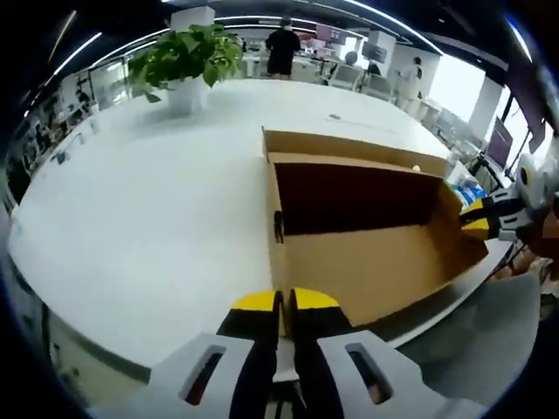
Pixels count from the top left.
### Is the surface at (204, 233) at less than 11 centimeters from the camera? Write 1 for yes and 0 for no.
0

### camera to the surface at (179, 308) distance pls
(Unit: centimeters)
15.3 centimeters

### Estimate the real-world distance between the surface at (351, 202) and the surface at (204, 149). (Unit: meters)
0.300 meters

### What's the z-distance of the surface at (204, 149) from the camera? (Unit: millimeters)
341 millimeters

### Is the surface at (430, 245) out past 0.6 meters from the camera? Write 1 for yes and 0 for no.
0

